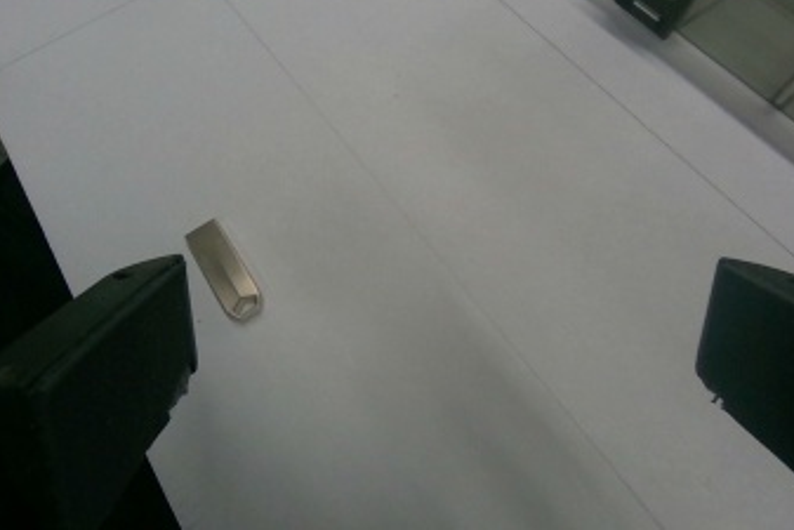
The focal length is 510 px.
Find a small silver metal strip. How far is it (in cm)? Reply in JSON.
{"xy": [215, 253], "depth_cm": 17.4}
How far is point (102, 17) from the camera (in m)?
0.224
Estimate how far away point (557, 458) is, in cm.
14.7
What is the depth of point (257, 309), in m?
0.169
